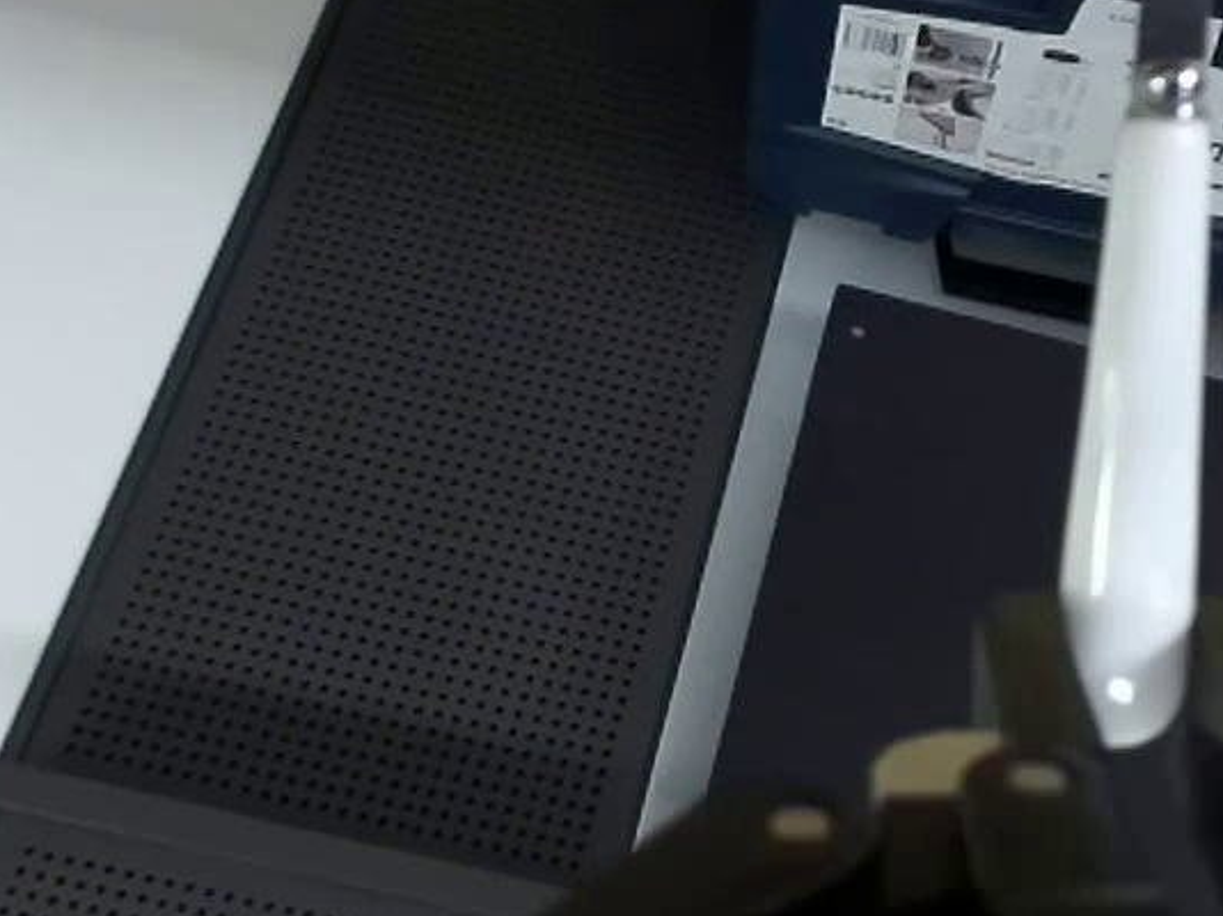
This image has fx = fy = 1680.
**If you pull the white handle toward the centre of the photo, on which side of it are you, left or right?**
Left

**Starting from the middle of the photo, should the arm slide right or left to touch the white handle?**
Right

